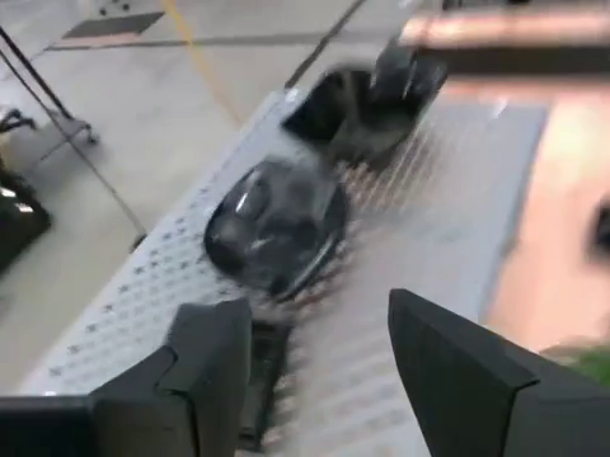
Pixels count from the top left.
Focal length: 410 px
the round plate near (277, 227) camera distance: 0.23 m
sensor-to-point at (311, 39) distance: 2.66 m
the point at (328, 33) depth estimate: 2.67 m
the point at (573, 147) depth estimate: 0.45 m
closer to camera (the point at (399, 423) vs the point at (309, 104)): The point at (399, 423)
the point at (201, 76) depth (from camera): 2.75 m
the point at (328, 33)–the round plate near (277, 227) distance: 2.75 m
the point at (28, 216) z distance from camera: 1.99 m
